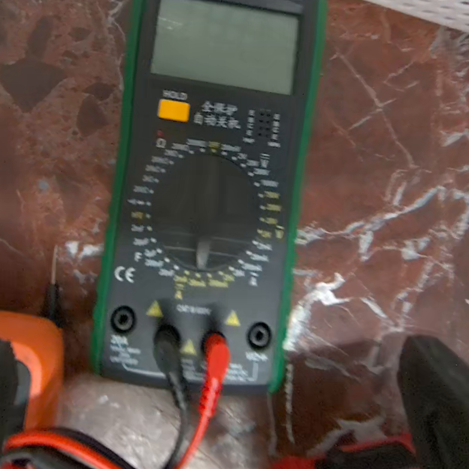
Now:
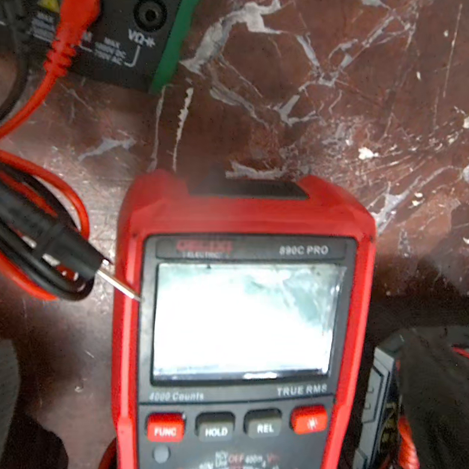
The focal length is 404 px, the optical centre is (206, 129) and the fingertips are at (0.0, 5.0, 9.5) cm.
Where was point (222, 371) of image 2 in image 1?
out of view
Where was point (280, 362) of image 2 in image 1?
out of view
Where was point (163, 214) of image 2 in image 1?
out of view
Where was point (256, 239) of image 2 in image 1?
out of view
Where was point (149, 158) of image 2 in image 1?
[269, 435]
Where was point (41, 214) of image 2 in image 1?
out of view
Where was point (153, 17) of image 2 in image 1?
[261, 337]
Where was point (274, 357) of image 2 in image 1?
out of view
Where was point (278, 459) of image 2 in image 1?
out of view
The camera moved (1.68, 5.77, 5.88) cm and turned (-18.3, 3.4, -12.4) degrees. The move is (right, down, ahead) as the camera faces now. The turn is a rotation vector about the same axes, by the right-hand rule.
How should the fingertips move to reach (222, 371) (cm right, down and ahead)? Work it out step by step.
In image 1: out of view, so can't triangulate
Estimated depth ≈ 12.5 cm
Right of the camera ≈ 0.5 cm
Down from the camera ≈ 7.0 cm
Offset = (right, down, depth) - fingertips = (0.5, 7.0, 12.5) - (0.0, 5.0, 9.5) = (0.5, 2.0, 3.0) cm
Between the fingers? no
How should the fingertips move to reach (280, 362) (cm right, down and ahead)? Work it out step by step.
In image 1: out of view, so can't triangulate
Estimated depth ≈ 12.8 cm
Right of the camera ≈ 2.3 cm
Down from the camera ≈ 6.9 cm
Offset = (right, down, depth) - fingertips = (2.3, 6.9, 12.8) - (0.0, 5.0, 9.5) = (2.3, 1.9, 3.3) cm
Between the fingers? no
